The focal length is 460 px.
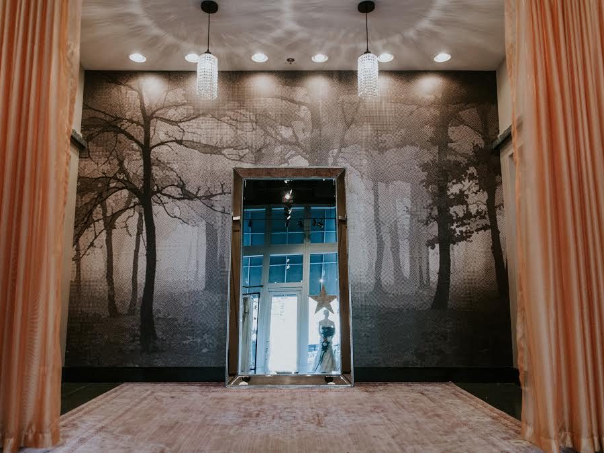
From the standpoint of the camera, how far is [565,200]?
2.05 m

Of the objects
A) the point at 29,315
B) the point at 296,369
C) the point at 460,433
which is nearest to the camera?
the point at 29,315

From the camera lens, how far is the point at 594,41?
212 cm

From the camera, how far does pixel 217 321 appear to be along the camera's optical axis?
3.86m

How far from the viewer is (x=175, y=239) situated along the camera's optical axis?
394 centimetres

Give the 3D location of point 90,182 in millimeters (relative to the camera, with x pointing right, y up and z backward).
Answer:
(-1848, 382, -3974)

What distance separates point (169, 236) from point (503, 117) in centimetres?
311

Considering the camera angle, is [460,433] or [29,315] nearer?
[29,315]

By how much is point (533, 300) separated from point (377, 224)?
2039 mm

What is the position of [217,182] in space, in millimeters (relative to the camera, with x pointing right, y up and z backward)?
(-750, 391, -4028)

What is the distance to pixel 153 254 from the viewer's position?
12.8 feet

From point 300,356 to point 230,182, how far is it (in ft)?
5.26

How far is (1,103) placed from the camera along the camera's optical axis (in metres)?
2.04

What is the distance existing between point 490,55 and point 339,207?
5.97ft

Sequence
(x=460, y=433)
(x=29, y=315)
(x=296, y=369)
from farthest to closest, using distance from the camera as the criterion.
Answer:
(x=296, y=369)
(x=460, y=433)
(x=29, y=315)

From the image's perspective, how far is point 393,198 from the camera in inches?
159

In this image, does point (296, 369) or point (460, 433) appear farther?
point (296, 369)

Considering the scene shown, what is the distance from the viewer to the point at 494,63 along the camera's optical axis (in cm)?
409

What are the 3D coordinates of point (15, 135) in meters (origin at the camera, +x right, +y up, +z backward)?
(-1.30, 0.41, -2.04)

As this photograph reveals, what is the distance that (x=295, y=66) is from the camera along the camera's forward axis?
4.13 m

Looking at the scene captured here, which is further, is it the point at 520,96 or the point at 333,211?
the point at 333,211

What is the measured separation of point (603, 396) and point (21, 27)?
120 inches

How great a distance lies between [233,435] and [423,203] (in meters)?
2.55
